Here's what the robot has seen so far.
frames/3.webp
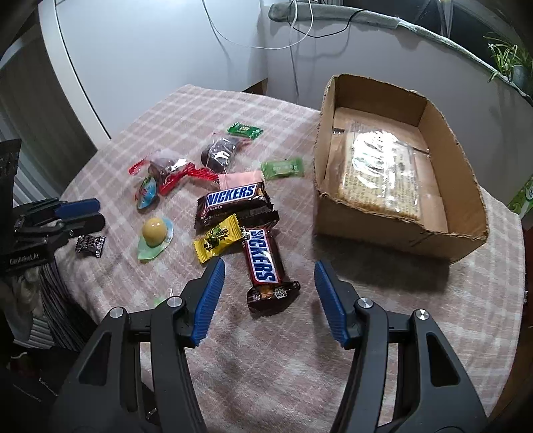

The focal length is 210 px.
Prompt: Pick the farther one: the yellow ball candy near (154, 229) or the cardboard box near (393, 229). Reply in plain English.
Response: The yellow ball candy is more distant.

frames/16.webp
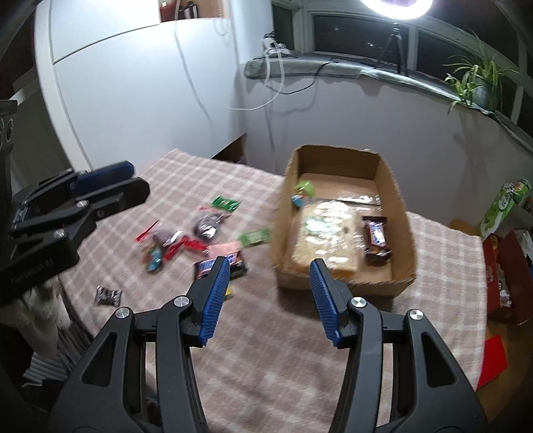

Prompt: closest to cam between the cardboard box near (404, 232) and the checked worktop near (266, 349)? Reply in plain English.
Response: It's the checked worktop.

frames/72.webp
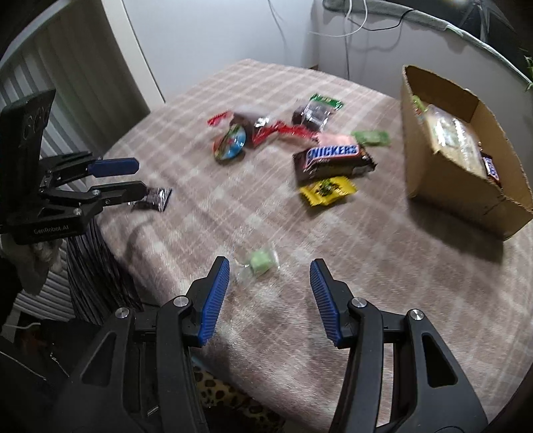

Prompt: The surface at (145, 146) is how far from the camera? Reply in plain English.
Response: I'd say 10 inches.

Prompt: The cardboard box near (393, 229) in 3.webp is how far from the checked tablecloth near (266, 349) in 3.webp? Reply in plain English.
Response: Around 5 inches.

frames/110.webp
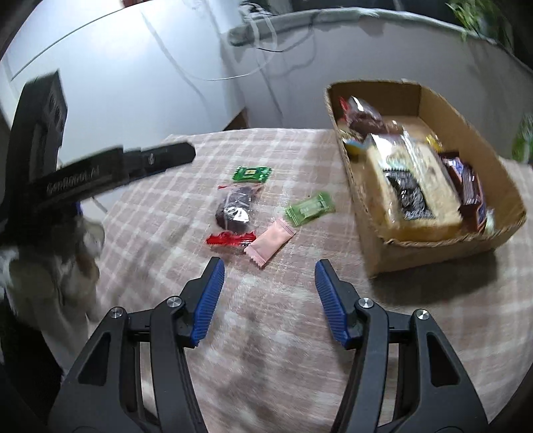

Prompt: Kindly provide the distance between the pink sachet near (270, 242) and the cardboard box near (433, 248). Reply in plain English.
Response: The distance is about 5 inches.

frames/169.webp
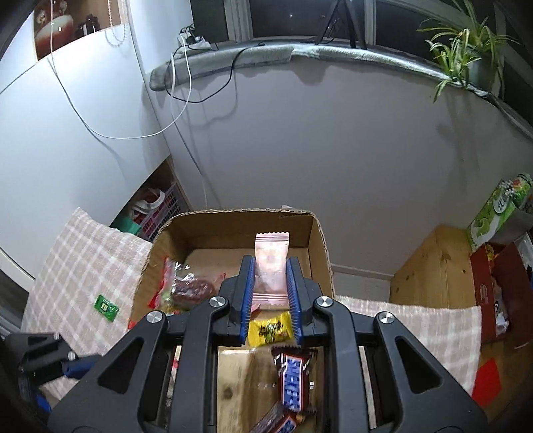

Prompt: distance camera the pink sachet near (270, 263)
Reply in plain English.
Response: It's about 5 inches away.

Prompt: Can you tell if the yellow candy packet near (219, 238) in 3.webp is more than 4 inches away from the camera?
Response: Yes

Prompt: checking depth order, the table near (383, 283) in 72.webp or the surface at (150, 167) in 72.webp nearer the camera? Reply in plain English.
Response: The table near (383, 283) in 72.webp is nearer.

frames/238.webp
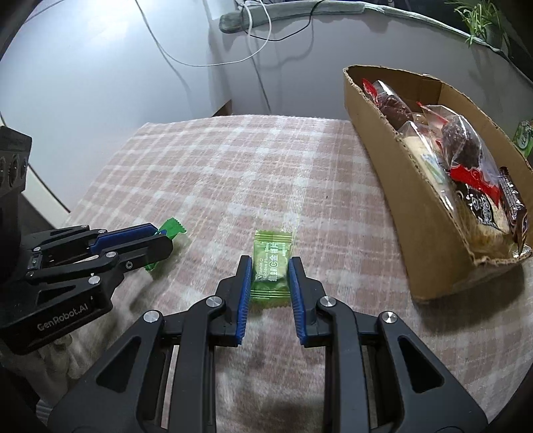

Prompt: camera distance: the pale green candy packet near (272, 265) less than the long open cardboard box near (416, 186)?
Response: No

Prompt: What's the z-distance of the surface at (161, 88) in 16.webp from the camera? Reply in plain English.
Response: Somewhere near 17 inches.

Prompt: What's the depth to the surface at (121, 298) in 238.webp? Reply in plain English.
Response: It's roughly 5 inches from the lens.

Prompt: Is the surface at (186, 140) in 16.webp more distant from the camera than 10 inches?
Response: Yes

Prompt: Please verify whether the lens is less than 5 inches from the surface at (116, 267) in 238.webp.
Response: Yes

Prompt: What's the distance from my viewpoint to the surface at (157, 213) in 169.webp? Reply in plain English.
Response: Approximately 27 inches.

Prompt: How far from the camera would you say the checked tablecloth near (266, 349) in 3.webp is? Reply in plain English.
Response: Estimated at 5 inches.

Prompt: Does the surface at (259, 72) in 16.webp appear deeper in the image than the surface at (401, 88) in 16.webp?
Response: Yes

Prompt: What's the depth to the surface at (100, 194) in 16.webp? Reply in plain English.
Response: Estimated at 3 inches.

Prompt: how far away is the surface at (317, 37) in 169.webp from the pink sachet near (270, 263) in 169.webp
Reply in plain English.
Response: 19 inches or so.

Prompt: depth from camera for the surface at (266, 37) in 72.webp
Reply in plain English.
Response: 17 inches from the camera.

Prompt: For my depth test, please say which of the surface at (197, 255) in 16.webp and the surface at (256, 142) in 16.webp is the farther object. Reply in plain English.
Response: That would be the surface at (256, 142) in 16.webp.

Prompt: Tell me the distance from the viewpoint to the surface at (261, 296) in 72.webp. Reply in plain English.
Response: Around 5 inches.

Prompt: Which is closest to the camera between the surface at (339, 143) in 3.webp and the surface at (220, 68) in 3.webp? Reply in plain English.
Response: That would be the surface at (339, 143) in 3.webp.

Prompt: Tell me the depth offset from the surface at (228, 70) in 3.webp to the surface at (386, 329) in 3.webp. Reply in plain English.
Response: -19 inches, approximately.

